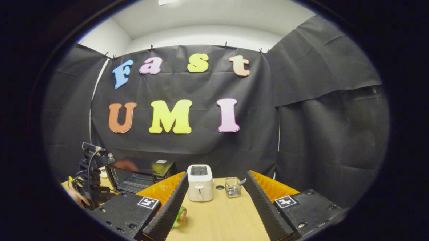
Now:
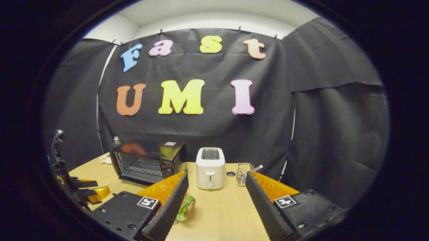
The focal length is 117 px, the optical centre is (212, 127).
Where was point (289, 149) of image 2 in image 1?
[277, 161]
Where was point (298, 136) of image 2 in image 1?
[284, 149]
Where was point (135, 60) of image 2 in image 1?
[126, 77]
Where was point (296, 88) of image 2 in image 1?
[279, 102]
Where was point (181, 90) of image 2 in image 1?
[170, 110]
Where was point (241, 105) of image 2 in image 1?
[227, 124]
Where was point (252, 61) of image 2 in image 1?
[237, 79]
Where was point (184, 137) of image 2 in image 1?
[174, 155]
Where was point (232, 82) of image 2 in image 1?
[218, 102]
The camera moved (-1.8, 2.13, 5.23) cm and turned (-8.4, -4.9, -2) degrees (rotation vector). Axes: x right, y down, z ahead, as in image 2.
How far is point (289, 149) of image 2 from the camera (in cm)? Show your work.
In image 1: (277, 161)
Lens distortion: too large to triangulate
Estimated depth ≈ 85.1 cm
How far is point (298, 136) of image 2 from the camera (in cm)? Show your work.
In image 1: (284, 149)
Lens distortion: too large to triangulate
Estimated depth ≈ 74.6 cm
